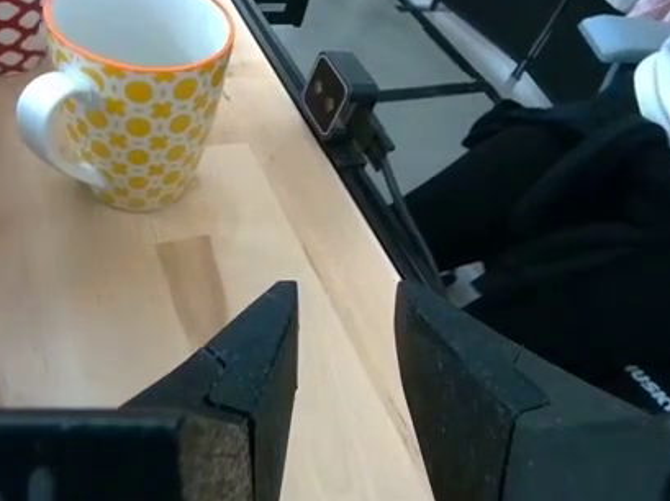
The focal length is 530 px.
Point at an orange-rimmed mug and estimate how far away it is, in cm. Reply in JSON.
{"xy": [143, 35], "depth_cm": 27.9}
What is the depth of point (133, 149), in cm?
25.8
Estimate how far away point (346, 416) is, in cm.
25.4
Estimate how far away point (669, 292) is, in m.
0.639
